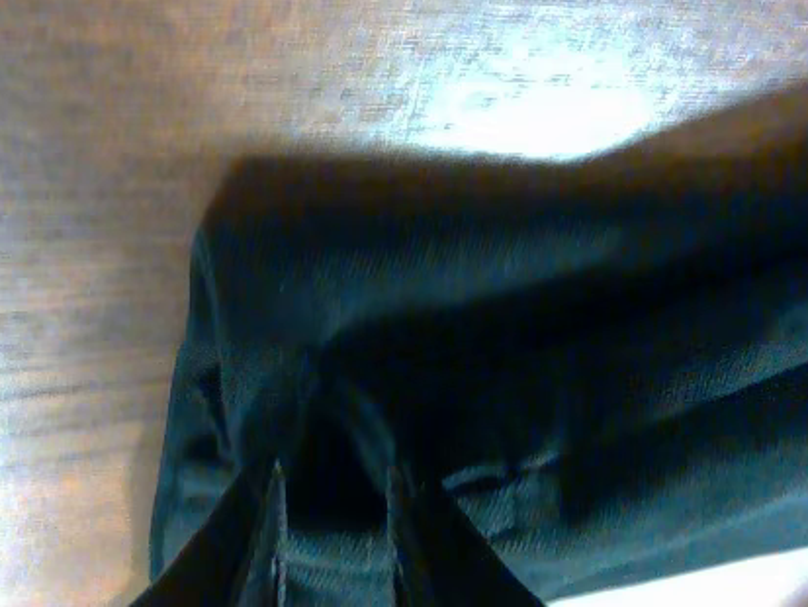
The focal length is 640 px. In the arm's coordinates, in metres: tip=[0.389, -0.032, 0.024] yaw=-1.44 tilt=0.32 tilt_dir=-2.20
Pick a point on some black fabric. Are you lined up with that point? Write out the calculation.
Black fabric: pixel (660, 369)
Going straight down, the gripper lands at: (304, 350)
Error right in the picture ≈ 0.078 m
Error up in the picture ≈ -0.019 m
Picture right, in the arm's axes = (cos(yaw), sin(yaw)) = (cos(-1.44), sin(-1.44)) = (0.130, -0.991)
Picture up, in the arm's axes = (-sin(yaw), cos(yaw)) = (0.991, 0.130)
Move = error right · picture right + error up · picture up = 0.078 · (0.130, -0.991) + (-0.019) · (0.991, 0.130) = (-0.009, -0.080) m
Goal = tip + move = (0.389, -0.032) + (-0.009, -0.080) = (0.380, -0.112) m
Length of the move = √((-0.009)² + (-0.080)²) = 0.081 m
Lined up (within 0.02 m)? 0.081 ≥ 0.02, so no
